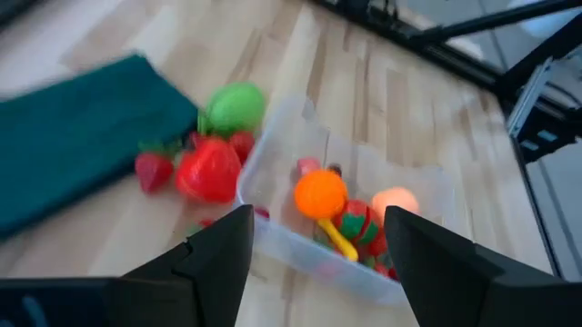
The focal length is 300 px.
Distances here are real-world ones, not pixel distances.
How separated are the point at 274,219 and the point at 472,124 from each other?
43.6 cm

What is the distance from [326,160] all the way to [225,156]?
0.147m

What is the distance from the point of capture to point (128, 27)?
0.354 metres

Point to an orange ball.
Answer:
[320,193]

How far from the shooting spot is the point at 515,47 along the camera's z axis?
595 mm

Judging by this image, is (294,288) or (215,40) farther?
(215,40)

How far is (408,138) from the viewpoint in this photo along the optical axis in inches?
17.48

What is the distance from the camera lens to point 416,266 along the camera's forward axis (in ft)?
0.273

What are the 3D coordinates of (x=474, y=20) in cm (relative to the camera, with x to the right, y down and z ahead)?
(32.2, -26.0, 51.8)

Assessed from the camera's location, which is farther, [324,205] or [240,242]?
[324,205]

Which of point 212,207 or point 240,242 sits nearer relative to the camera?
point 240,242

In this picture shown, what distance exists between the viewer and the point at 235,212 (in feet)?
0.323

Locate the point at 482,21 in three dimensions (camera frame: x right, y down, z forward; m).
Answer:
(0.331, -0.254, 0.510)

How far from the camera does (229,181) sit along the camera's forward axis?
25.3 centimetres

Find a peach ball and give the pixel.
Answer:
(392, 202)

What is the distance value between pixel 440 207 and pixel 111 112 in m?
0.405

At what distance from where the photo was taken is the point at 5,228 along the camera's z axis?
0.204 meters

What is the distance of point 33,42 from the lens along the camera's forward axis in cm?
29.9

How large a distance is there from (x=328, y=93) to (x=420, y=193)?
0.189 meters
